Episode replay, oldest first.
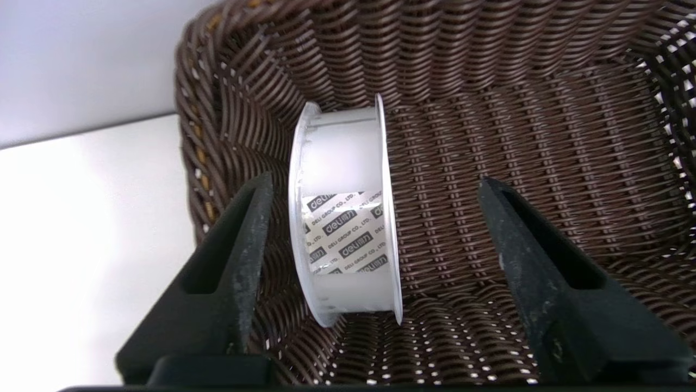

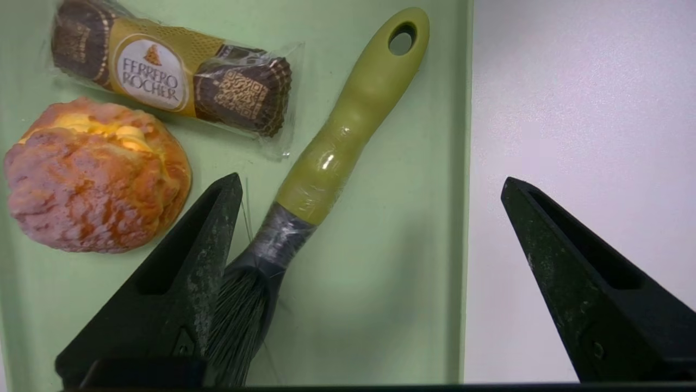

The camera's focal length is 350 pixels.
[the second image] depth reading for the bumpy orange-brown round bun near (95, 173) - 15 cm
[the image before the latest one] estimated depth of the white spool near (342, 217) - 13 cm
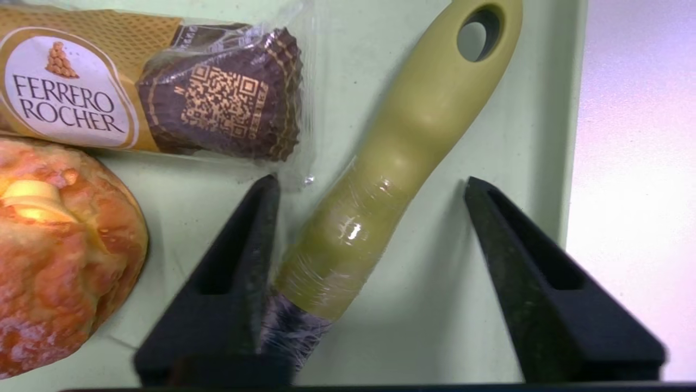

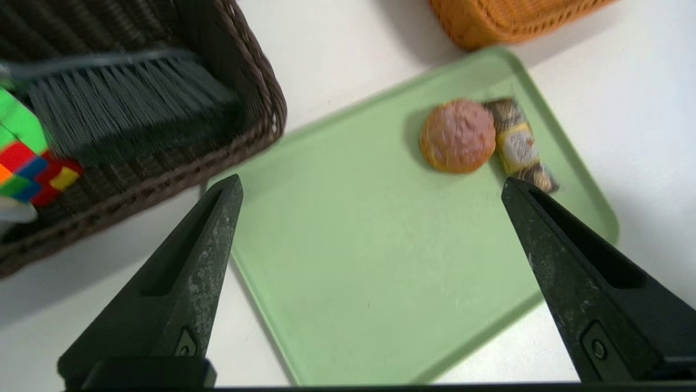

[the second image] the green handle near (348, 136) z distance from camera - 16 cm
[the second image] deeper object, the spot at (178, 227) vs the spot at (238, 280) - the spot at (238, 280)
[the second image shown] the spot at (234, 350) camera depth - 14 cm
